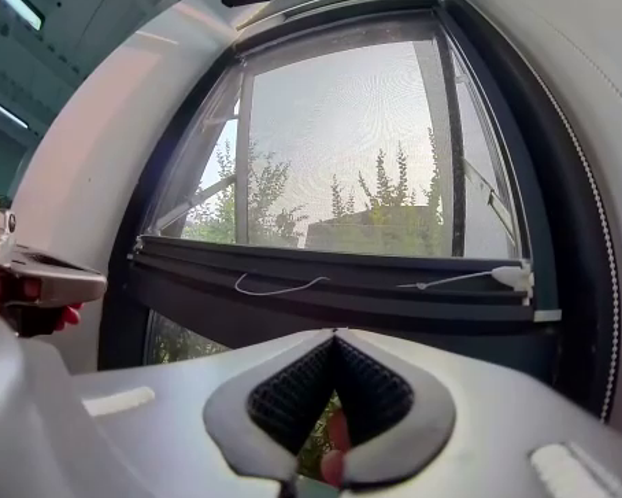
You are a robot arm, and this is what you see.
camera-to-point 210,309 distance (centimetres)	27.7
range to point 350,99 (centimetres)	51.4
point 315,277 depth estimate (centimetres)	21.9
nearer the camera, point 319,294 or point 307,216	point 319,294
